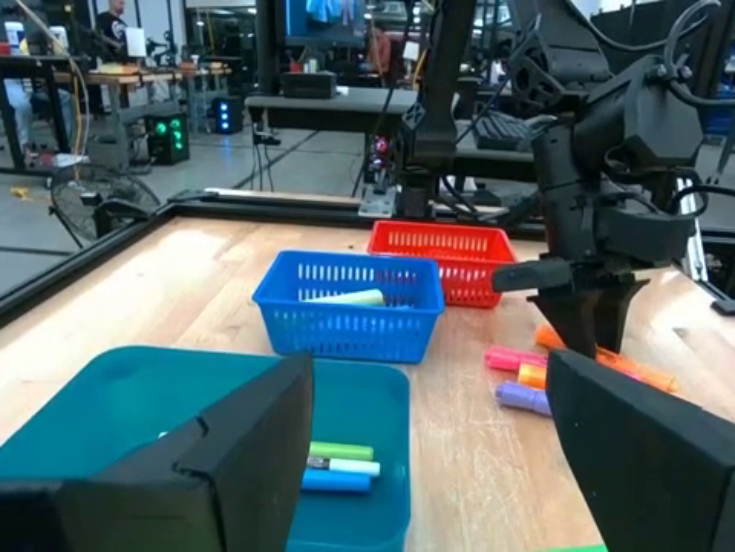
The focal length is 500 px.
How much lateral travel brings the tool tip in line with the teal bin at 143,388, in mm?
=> left: 162 millimetres
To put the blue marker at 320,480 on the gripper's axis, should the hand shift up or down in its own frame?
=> down
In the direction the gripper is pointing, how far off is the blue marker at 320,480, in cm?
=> approx. 13.6 centimetres
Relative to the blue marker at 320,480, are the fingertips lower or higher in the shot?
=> higher
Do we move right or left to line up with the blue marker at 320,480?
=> left
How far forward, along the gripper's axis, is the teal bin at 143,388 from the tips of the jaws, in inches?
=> approx. 6.9 inches
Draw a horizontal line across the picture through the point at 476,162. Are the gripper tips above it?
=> no
